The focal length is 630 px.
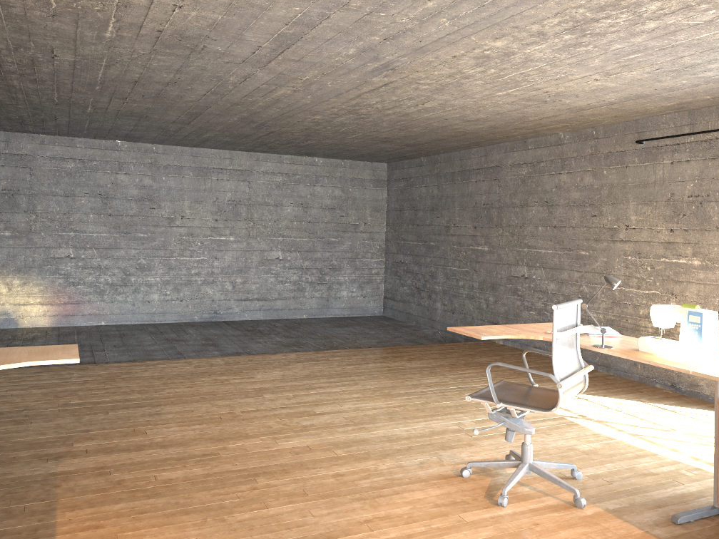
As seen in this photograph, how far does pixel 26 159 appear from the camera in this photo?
8338 millimetres

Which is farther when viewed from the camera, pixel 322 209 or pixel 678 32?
pixel 322 209

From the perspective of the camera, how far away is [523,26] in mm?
3383

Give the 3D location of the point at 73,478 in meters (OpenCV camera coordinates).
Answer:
(-1.52, 1.10, 3.46)

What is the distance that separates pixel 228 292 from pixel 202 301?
1.36ft

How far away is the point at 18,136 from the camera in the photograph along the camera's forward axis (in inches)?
326

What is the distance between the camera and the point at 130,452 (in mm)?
3851

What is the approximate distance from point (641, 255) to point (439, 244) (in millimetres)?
3536

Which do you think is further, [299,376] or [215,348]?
[215,348]

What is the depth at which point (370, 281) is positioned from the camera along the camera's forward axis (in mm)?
10684

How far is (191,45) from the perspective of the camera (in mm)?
3955

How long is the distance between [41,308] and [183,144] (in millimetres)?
2930

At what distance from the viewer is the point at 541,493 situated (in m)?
3.44

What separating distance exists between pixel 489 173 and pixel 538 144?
965 mm

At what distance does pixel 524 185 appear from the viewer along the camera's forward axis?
750 centimetres

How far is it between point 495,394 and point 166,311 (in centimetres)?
690

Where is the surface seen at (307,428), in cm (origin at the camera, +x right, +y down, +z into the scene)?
(-36, 107, 441)

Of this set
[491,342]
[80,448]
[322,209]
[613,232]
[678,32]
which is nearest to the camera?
[678,32]

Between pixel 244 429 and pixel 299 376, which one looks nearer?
pixel 244 429

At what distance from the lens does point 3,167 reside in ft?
27.0

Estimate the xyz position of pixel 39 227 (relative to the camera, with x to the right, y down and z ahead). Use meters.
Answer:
(-4.31, -0.57, 8.48)

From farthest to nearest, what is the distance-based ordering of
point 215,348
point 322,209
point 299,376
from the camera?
point 322,209 > point 215,348 > point 299,376

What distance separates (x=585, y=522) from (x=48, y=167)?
7952 mm
